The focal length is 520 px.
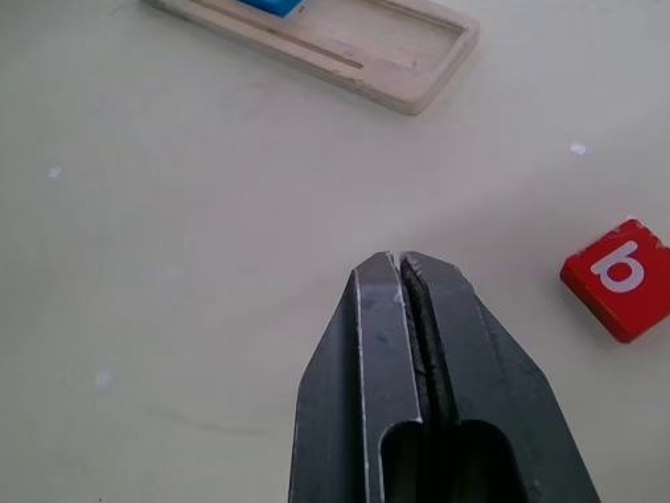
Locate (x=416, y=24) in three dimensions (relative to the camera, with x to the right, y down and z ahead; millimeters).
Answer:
(39, -107, 243)

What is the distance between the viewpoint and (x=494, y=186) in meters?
0.194

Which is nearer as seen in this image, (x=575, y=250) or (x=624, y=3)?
(x=575, y=250)

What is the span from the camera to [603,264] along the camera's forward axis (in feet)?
0.537

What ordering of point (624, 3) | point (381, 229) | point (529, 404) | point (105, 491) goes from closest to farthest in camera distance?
1. point (529, 404)
2. point (105, 491)
3. point (381, 229)
4. point (624, 3)

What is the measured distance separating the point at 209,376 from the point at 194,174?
8.4cm

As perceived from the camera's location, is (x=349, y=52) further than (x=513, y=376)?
Yes

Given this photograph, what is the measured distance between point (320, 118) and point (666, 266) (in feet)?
0.460

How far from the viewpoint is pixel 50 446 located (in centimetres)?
16.2

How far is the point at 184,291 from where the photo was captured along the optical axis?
18.3cm

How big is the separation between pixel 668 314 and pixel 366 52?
0.534 ft

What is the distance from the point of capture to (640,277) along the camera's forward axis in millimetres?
159

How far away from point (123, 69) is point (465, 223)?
0.178 metres

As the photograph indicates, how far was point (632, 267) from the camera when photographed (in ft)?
0.529

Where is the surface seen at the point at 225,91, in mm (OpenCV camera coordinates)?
(-49, -72, 234)

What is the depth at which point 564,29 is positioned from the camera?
233 millimetres

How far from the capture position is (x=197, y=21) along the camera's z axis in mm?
259

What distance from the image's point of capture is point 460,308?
0.244 ft

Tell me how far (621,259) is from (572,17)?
0.437 ft

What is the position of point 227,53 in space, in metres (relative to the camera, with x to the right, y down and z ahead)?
(-0.051, -0.095, 0.249)

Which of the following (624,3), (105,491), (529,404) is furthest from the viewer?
(624,3)

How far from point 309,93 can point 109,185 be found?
0.093 metres

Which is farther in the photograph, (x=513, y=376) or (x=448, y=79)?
(x=448, y=79)
